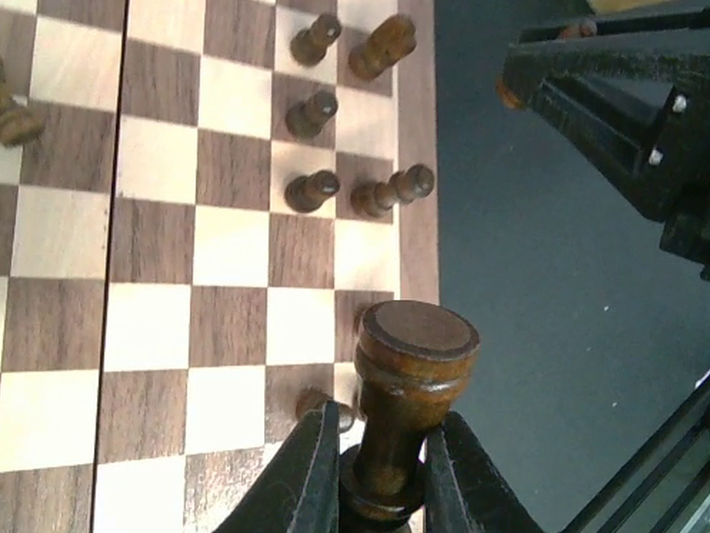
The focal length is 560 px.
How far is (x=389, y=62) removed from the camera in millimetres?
241

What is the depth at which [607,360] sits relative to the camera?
353mm

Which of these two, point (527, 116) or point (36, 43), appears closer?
point (36, 43)

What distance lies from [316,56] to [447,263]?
5.01 inches

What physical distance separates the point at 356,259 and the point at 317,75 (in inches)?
3.29

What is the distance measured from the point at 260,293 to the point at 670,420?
311 millimetres

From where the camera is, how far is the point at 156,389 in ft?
0.669

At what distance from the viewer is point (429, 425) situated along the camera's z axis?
0.081m

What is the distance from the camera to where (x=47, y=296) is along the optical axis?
0.191 m

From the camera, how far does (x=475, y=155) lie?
0.318 meters

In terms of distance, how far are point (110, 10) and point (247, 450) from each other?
0.173 meters

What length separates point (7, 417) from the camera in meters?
0.183

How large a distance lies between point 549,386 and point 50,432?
255 millimetres

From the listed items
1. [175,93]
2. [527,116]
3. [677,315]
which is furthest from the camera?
[677,315]

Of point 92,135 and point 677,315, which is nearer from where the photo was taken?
point 92,135

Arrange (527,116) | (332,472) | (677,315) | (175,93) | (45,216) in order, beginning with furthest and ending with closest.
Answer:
1. (677,315)
2. (527,116)
3. (175,93)
4. (45,216)
5. (332,472)

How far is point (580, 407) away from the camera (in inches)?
13.25

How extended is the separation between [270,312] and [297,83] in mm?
99

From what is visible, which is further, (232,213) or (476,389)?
(476,389)

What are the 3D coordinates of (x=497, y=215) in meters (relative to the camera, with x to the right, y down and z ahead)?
(0.083, -0.030, 0.321)

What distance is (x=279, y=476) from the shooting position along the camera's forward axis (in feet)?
0.221

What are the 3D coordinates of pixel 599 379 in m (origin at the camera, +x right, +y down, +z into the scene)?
(0.154, 0.071, 0.347)

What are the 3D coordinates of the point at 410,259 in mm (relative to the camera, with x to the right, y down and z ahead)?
(26, -4, 261)
